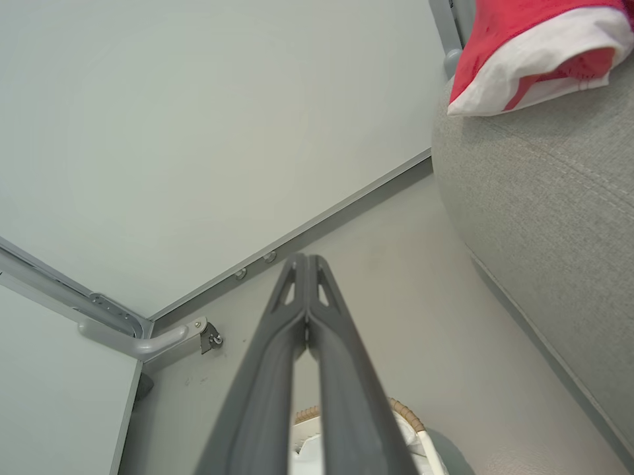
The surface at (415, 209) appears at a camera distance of 0.72 m.
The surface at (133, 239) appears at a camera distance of 0.71 m.
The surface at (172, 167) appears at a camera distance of 0.63 m.
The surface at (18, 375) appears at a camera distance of 0.53 m.
